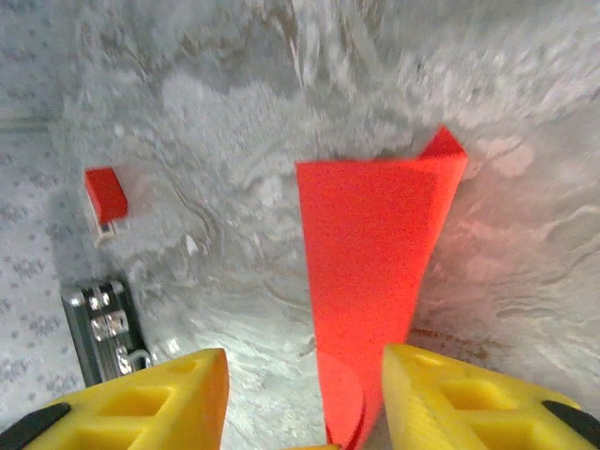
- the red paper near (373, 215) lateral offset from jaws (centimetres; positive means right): 3
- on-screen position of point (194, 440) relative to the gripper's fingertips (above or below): below
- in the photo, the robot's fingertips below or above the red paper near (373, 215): below
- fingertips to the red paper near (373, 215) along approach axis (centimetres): 7
